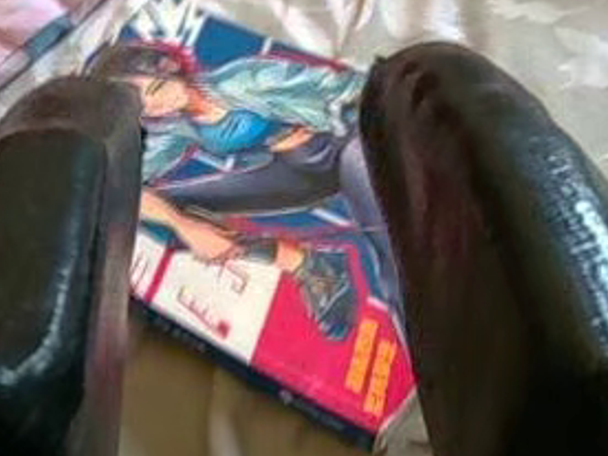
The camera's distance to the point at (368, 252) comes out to 13.1 in.
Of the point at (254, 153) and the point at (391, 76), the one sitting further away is the point at (254, 153).
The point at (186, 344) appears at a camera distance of 12.7 in.
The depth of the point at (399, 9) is 17.6 in.
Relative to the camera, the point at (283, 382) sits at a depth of 11.8 in.
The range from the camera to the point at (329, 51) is 16.8 in.
